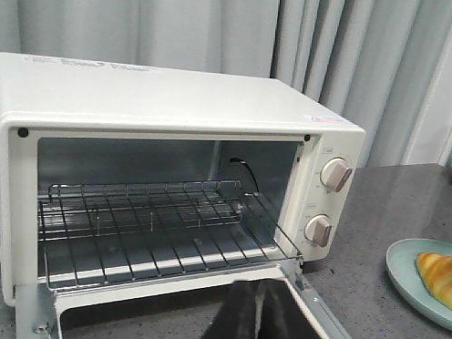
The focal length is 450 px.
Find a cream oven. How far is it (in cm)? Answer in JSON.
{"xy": [156, 187], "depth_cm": 62.0}
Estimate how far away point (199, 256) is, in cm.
50.0
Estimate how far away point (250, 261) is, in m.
0.511
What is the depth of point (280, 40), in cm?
75.6
